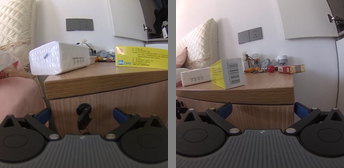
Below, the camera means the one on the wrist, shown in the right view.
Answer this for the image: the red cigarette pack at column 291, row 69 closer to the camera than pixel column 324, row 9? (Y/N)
Y
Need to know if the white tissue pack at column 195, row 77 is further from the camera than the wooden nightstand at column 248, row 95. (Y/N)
Y
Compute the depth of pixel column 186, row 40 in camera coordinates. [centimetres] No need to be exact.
62 cm
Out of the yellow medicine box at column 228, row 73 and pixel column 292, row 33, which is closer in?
the yellow medicine box at column 228, row 73
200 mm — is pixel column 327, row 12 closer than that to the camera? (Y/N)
N
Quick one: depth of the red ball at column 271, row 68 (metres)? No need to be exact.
0.36 m
